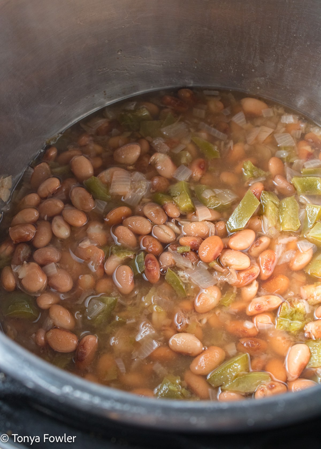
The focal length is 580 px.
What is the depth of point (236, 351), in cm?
22.3
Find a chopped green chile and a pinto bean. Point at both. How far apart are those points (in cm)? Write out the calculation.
Chopped green chile: pixel (247, 382), depth ~ 21.3 cm
Pinto bean: pixel (297, 360), depth ~ 21.5 cm
Offset in the image plane ~ 2.0 cm
Depth offset = 21.5 - 21.3 = 0.2 cm
Distance = sqrt(offset in the image plane**2 + depth offset**2) = sqrt(2.0**2 + 0.2**2) = 2.0 cm
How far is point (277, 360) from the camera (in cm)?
22.0
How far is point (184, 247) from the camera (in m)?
0.25
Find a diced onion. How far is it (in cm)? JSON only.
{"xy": [212, 131], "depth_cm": 29.1}
